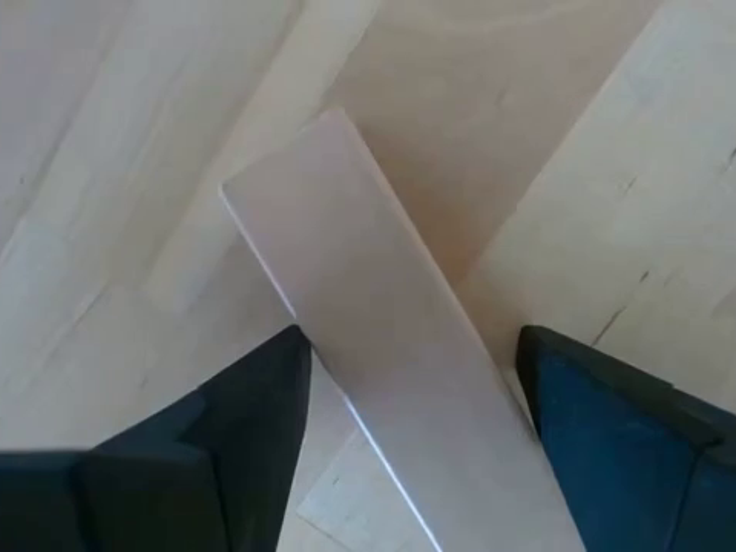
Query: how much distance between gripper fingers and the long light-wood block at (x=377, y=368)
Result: 1.5 centimetres.
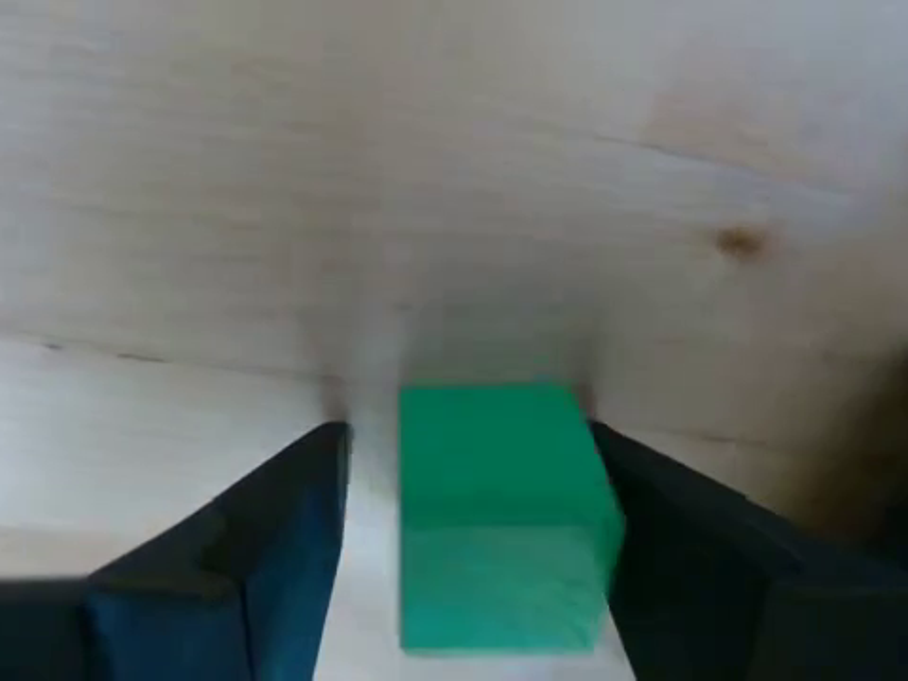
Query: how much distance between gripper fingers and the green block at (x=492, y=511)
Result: 2.8 centimetres.
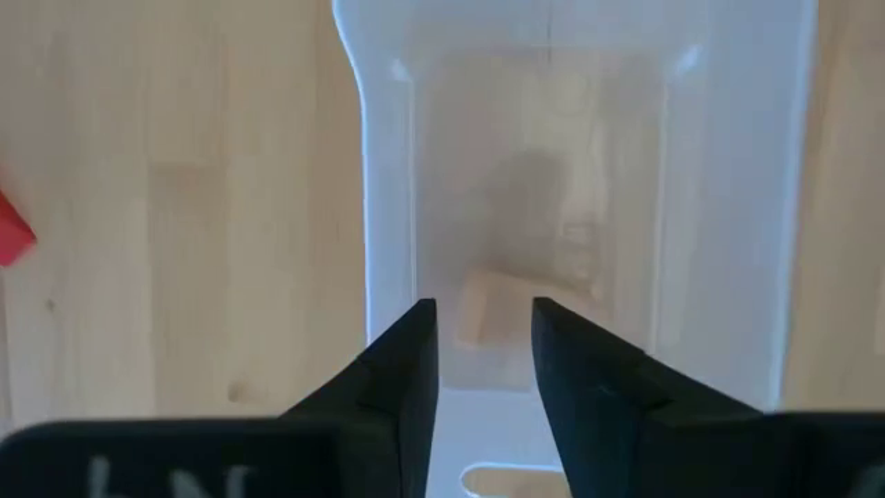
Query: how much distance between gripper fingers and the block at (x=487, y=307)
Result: 11.8 centimetres.
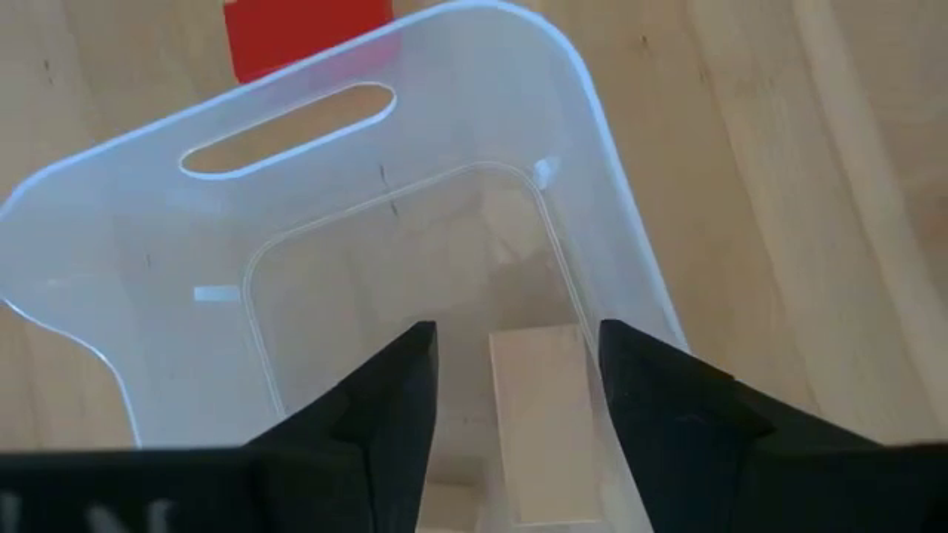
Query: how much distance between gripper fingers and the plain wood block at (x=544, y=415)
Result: 5.6 centimetres.
